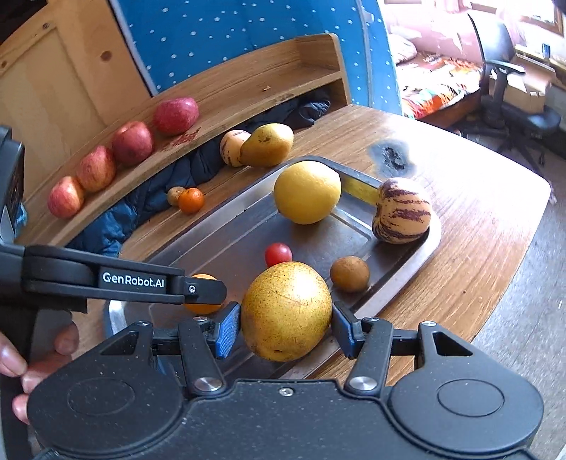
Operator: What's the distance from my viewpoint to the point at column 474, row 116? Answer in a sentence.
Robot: The point at column 474, row 116 lies at roughly 138.3 cm from the camera.
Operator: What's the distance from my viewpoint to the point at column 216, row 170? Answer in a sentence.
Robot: The point at column 216, row 170 lies at roughly 36.7 cm from the camera.
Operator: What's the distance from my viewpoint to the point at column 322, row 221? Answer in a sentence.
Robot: The point at column 322, row 221 lies at roughly 24.8 cm from the camera.
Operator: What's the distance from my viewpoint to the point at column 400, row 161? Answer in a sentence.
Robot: The point at column 400, row 161 lies at roughly 27.6 cm from the camera.
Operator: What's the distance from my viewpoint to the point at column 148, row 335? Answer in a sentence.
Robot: The point at column 148, row 335 lies at roughly 7.7 cm from the camera.
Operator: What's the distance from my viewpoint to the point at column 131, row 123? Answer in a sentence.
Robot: The point at column 131, row 123 lies at roughly 31.1 cm from the camera.
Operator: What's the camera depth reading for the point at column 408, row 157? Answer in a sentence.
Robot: The point at column 408, row 157 lies at roughly 27.8 cm from the camera.
